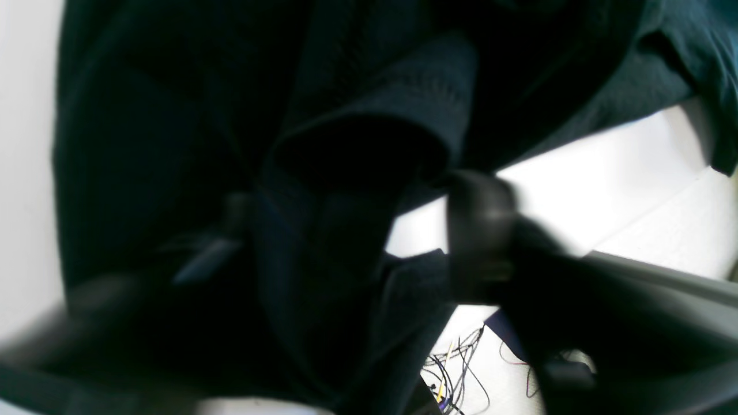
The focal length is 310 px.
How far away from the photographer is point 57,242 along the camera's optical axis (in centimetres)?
10.3

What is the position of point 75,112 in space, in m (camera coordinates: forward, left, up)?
(0.094, 0.091, 0.030)

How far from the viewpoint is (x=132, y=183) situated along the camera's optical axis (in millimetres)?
100

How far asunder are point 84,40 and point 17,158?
0.050m

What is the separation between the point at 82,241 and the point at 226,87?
0.068m

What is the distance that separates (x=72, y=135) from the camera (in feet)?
0.312

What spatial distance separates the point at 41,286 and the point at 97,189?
0.162 ft

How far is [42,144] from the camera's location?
0.105m

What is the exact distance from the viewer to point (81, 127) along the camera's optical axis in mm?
94

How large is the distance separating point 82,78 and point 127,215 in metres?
0.043

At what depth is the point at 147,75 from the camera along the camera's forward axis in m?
0.096

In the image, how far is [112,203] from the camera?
9.9cm

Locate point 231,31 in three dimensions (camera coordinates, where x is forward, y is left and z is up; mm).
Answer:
(97, 45, 56)

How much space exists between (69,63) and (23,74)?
0.084 ft

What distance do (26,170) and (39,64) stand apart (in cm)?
3.7

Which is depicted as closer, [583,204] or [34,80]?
[34,80]

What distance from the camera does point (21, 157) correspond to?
0.105 meters

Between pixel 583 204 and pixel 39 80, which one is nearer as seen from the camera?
pixel 39 80

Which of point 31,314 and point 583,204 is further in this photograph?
point 583,204

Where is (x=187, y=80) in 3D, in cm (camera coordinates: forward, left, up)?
(9.8, 5.9, 4.1)

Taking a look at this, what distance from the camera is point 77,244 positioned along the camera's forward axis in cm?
9.9
